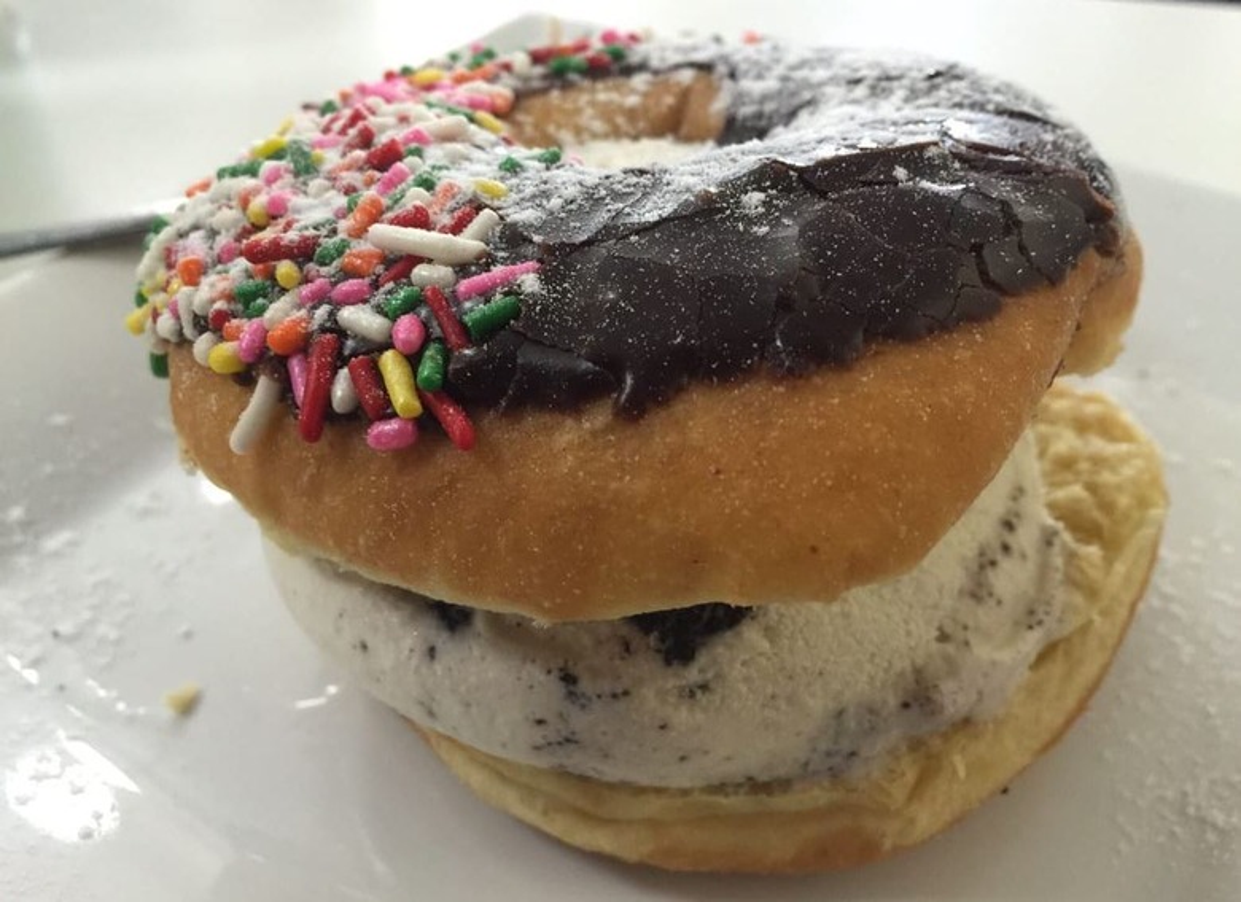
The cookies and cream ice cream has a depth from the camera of seven inches.
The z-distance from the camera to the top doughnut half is six inches.
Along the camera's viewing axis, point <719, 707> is seven inches out.
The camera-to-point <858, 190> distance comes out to seven inches.
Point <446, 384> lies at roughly six inches from the camera.
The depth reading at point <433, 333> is six inches.
